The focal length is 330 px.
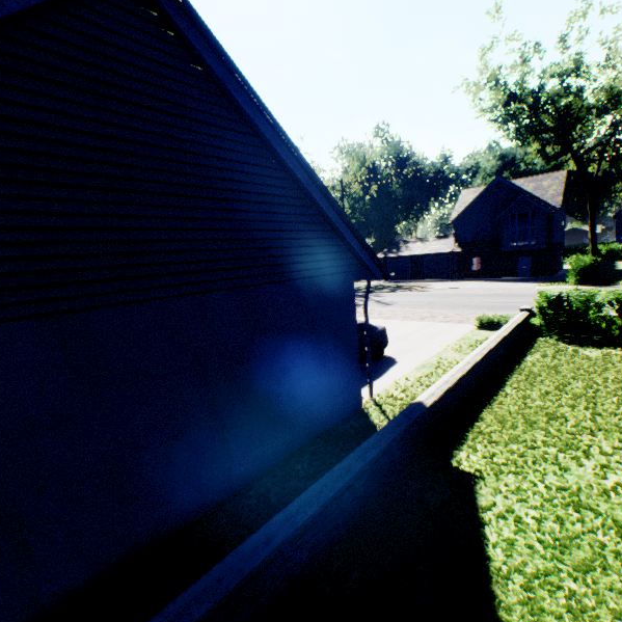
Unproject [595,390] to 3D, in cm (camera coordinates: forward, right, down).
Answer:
(811, 706, 199)

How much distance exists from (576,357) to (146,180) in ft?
42.1

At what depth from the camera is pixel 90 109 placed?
4050mm

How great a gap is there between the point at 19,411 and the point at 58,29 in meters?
4.26

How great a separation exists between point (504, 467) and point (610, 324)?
987 centimetres

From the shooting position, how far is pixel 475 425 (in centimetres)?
716

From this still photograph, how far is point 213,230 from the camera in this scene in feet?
17.4

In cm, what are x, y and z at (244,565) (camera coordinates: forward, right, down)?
(345, -69, 265)

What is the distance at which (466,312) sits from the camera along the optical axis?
64.8ft

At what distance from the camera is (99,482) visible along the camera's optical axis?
4.24 m

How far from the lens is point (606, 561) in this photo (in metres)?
3.86

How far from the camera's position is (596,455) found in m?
5.83

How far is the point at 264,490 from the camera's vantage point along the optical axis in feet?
18.9

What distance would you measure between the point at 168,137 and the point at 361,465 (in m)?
5.51

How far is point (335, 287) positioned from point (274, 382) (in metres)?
2.64

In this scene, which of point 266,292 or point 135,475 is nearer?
point 135,475

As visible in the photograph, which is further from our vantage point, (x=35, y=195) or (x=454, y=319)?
(x=454, y=319)

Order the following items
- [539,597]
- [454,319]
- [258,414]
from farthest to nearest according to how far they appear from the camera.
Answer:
[454,319] → [258,414] → [539,597]

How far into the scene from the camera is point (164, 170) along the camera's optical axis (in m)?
4.71

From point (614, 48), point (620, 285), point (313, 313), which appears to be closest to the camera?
point (313, 313)

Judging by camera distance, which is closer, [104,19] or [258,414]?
[104,19]

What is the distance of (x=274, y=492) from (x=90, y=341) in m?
3.79

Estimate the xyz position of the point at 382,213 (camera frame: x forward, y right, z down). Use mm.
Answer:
(71304, 15407, -20896)
